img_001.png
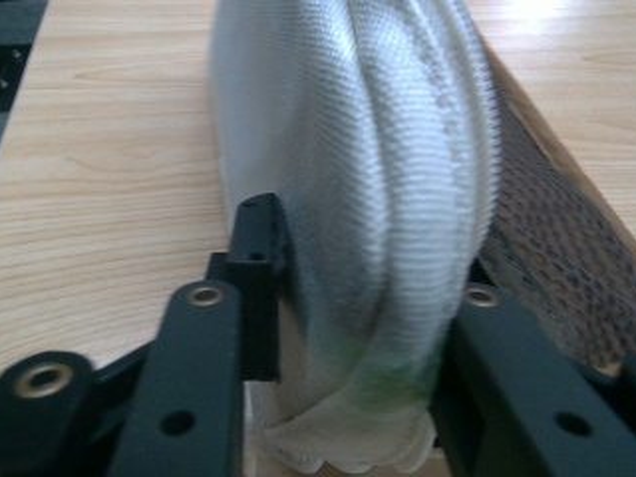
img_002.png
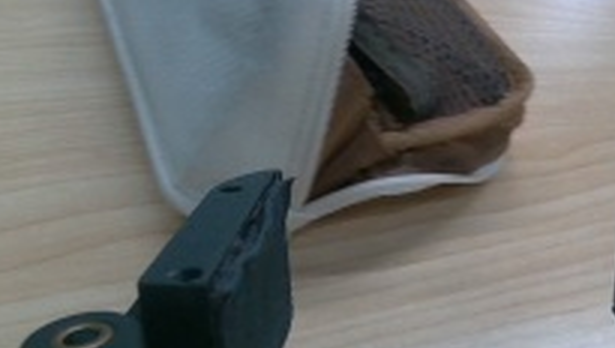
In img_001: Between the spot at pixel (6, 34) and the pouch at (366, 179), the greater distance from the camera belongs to the spot at pixel (6, 34).
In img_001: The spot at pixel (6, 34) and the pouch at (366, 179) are 154.8 cm apart.
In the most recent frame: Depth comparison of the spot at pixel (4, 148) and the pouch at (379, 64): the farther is the spot at pixel (4, 148).
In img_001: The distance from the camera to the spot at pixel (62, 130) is 20.2 cm.
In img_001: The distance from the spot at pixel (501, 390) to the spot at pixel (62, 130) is 22.0 cm.
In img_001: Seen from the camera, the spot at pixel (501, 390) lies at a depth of 5.9 cm.
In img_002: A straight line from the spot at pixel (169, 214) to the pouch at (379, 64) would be 8.1 cm long.
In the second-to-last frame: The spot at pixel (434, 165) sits 7.2 cm from the camera.
